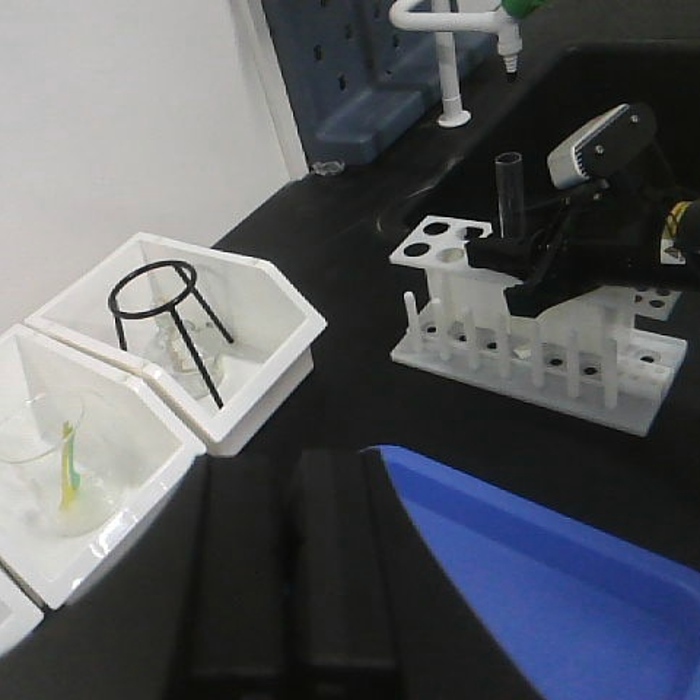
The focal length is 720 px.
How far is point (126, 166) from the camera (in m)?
0.793
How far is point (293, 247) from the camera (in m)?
0.863
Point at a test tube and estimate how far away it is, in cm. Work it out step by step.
Position in the image: (511, 188)
Opposite edges: (508, 152), (511, 238)
Size in pixels = √((511 − 508)² + (238 − 152)²) = 86 px
Physical size ≈ 6.3 cm
Distance = focal length × physical size ÷ size in pixels = 720 × 6.3 ÷ 86 = 52.7 cm
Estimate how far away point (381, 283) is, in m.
0.761
